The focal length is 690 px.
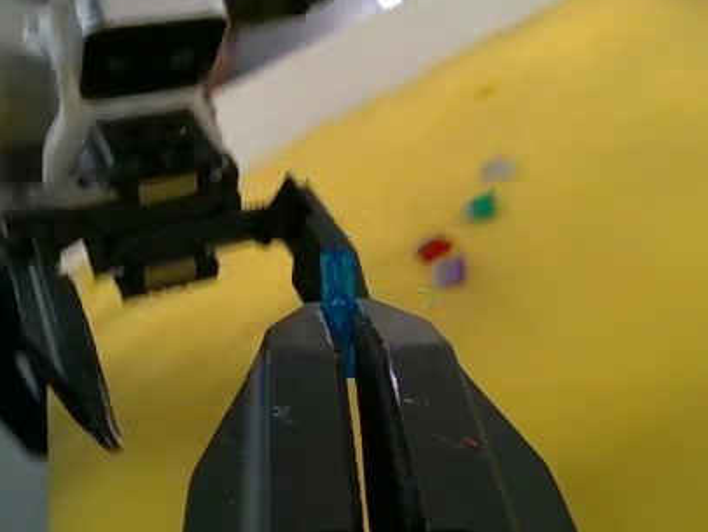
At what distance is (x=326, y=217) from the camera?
0.232 meters

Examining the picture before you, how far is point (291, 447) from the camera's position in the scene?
0.064 metres

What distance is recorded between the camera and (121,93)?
207mm

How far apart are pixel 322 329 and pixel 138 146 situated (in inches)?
5.74

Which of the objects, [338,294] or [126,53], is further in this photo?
[126,53]

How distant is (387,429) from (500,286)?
29.4 cm

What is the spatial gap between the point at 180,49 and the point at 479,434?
0.164 meters

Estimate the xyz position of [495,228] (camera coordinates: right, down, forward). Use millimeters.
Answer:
(78, -20, 390)

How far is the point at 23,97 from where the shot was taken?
0.872 ft

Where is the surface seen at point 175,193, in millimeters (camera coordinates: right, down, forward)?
(-56, -23, 214)

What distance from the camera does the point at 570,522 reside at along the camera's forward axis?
6.5cm

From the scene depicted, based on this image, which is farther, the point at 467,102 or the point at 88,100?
the point at 467,102

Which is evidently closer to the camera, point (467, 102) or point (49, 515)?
point (49, 515)

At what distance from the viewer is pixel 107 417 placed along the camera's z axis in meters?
0.171

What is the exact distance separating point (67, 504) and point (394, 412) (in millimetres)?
327

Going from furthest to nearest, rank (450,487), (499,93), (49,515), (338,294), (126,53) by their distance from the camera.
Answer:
(499,93) > (49,515) > (126,53) > (338,294) > (450,487)

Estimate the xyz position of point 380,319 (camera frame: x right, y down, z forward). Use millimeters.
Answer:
(3, 7, 87)

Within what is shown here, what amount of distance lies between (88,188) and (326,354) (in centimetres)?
16.0

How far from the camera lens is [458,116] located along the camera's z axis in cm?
49.3

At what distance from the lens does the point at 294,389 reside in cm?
7.1

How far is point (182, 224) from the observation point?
0.226 meters

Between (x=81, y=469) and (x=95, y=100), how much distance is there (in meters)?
0.228

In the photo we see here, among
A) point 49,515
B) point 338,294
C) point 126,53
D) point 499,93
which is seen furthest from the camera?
point 499,93
